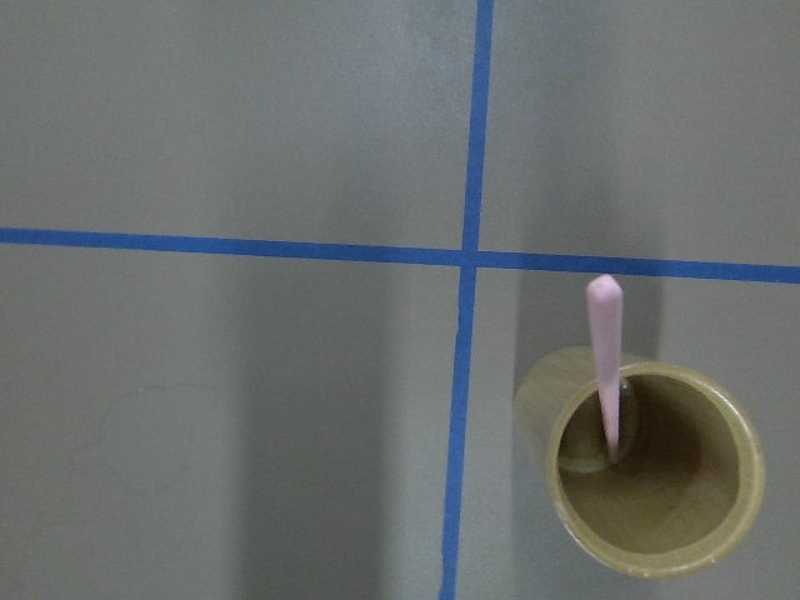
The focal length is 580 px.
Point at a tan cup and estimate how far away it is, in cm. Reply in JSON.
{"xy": [663, 513], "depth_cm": 25.8}
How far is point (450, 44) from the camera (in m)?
0.355
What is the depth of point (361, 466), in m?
0.357
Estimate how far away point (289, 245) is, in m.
0.362
